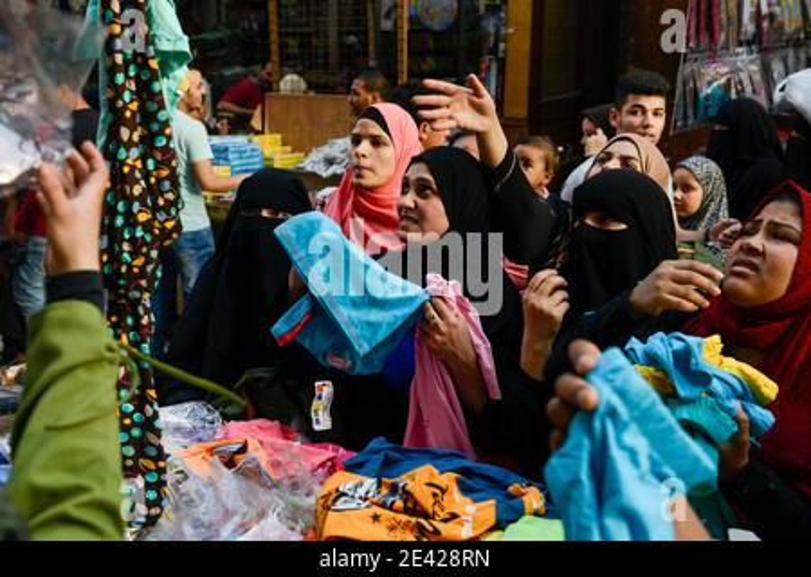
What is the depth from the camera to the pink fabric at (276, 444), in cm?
269.9
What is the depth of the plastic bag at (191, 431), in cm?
297.0
